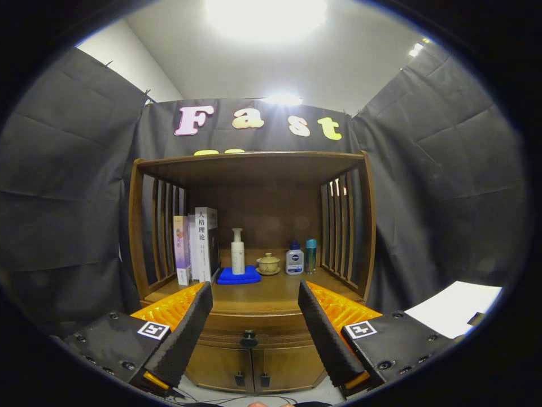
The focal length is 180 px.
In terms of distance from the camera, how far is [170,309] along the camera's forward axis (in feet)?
0.275

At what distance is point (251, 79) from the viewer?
147.0 cm

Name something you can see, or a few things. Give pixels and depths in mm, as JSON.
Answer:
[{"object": "square black-and-white marker", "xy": [153, 330], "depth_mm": 50}, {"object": "small white bottle", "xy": [294, 260], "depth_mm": 592}, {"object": "white book", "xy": [206, 243], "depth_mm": 492}, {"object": "shut drawer", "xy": [248, 327], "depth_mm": 304}]

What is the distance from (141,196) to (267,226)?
465 mm

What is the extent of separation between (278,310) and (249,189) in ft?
1.673

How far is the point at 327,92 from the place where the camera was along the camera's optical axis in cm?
161.5

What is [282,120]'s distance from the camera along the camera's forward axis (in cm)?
107.8

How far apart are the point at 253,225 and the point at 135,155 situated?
818mm

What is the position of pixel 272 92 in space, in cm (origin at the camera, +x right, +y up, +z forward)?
(4.8, 138.3, 166.6)

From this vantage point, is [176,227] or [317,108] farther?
[317,108]

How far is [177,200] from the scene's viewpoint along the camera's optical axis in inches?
23.25

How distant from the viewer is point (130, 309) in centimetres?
62.3

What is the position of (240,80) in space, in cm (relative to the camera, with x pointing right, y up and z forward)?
(-27.5, 145.3, 147.4)

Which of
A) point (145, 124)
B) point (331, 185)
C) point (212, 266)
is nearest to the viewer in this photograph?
point (212, 266)

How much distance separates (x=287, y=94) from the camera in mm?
1677

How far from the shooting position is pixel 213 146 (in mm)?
960

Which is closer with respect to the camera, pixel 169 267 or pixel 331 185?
pixel 169 267

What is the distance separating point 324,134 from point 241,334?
4.170 feet
